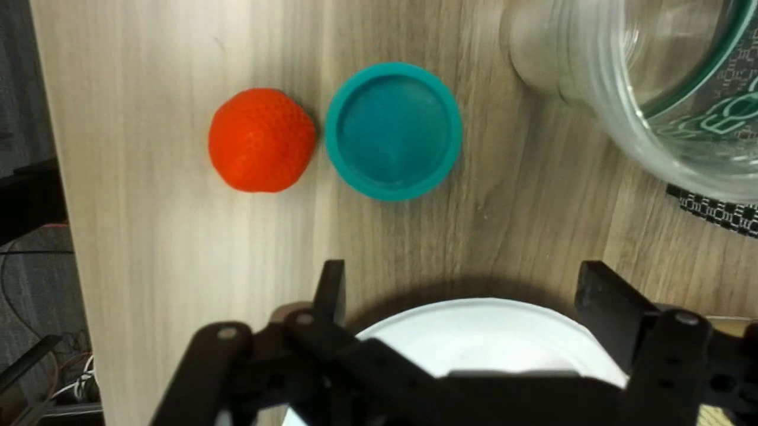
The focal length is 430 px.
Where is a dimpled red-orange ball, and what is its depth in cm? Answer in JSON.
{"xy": [262, 140], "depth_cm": 16.6}
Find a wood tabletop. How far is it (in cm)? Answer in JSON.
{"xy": [166, 249], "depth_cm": 22.4}
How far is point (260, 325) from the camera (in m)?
0.24
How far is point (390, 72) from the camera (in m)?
0.15
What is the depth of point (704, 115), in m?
0.15
